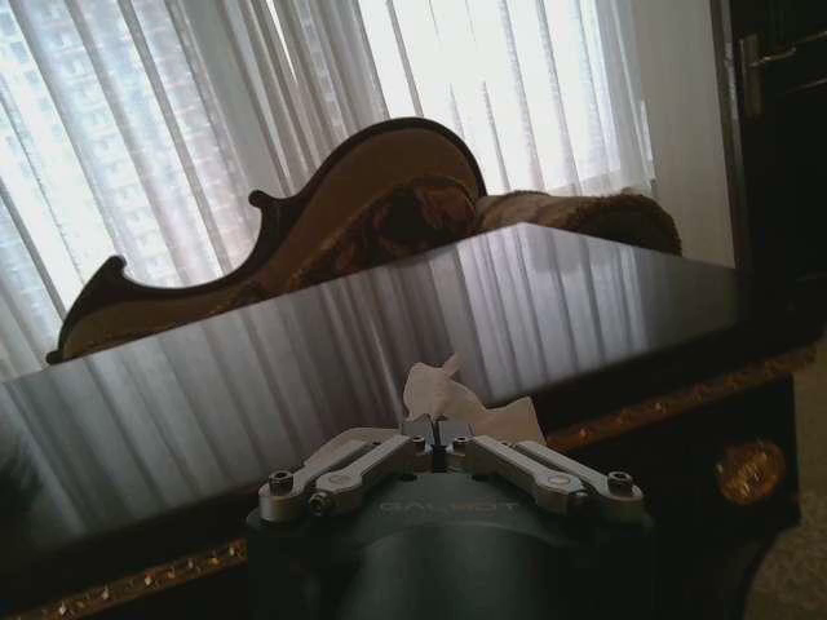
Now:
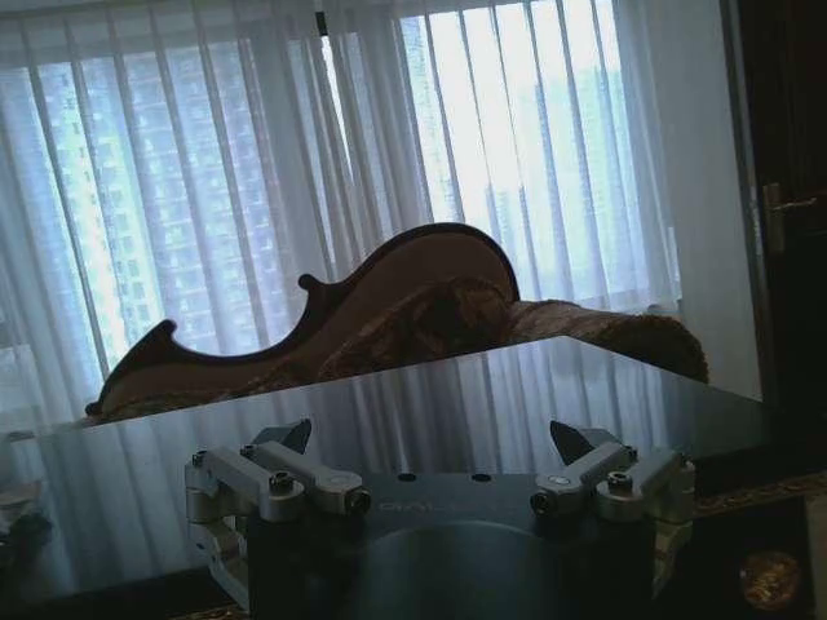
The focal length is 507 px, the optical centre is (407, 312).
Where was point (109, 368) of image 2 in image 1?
[64, 315]
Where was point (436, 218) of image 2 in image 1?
[391, 115]
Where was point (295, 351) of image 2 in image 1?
[256, 274]
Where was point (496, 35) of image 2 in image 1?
out of view
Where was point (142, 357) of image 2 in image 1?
[94, 297]
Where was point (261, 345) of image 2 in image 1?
[225, 272]
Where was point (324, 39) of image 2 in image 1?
out of view
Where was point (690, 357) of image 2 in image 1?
[664, 234]
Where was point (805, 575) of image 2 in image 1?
[789, 460]
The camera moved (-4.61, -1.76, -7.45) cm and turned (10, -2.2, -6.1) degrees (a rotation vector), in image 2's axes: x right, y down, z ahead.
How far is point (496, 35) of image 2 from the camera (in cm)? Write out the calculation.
Match in image 1: out of view, so can't triangulate
Depth ~ 254.2 cm
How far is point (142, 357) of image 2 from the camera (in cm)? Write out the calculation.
Match in image 1: (94, 297)
Lens distortion: small
Corrected for the turn = (94, 297) rotated by (-10, 2.2, 6.1) degrees = (118, 353)
Disparity in x = 118 - 142 = -24 px
Pixels from centre = 118 - 407 = -289 px
Depth = (focal length * move right - pixels from centre * move ahead) / disparity = (507 * (-4.61) - (-289) * (-7.45)) / (-24) = (-2337.27 - 2153.05) / (-24) = -4490.32 / (-24) = 187.1 cm
